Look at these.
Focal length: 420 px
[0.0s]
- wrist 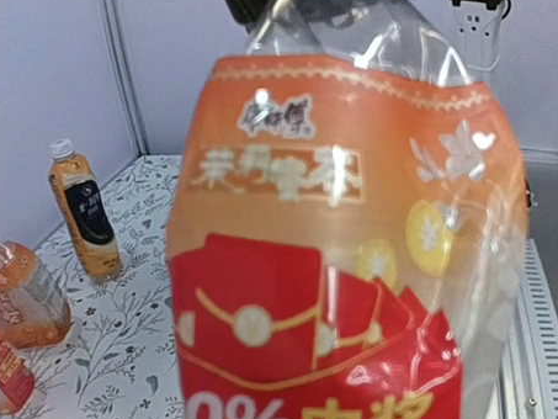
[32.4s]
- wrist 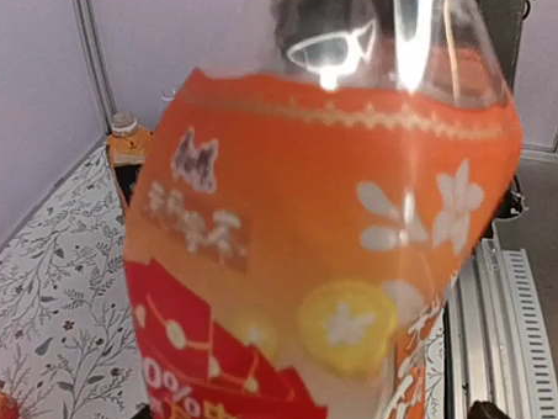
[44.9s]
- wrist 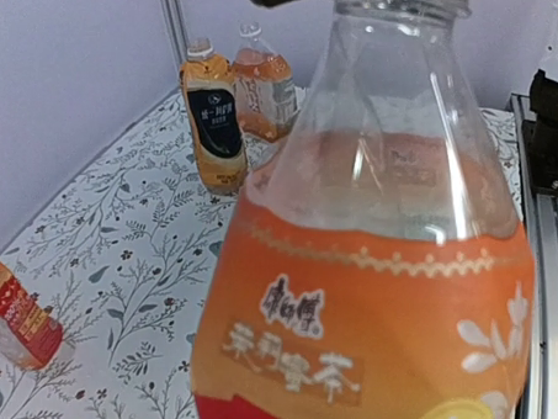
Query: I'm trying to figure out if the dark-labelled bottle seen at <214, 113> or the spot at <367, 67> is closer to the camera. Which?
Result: spot at <367, 67>
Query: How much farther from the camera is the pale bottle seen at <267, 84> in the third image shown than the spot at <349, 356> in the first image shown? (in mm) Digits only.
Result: 550
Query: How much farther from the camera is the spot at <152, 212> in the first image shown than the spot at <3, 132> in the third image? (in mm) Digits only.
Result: 194
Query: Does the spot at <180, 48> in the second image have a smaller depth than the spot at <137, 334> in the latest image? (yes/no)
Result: no
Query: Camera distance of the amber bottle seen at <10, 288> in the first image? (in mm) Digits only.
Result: 417
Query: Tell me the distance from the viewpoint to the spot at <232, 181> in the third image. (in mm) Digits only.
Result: 571
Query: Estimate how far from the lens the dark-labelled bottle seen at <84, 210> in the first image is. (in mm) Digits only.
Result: 541
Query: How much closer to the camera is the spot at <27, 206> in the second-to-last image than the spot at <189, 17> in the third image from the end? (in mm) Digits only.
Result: 129
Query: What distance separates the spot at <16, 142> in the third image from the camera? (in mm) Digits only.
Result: 593
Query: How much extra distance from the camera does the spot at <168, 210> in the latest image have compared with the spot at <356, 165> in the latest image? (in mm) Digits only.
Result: 516
